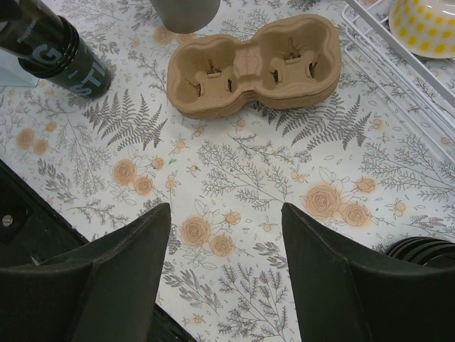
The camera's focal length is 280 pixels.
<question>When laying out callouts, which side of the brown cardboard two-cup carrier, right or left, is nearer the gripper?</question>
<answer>Left.</answer>
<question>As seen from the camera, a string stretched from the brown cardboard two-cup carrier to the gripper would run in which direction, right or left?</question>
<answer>Left.</answer>
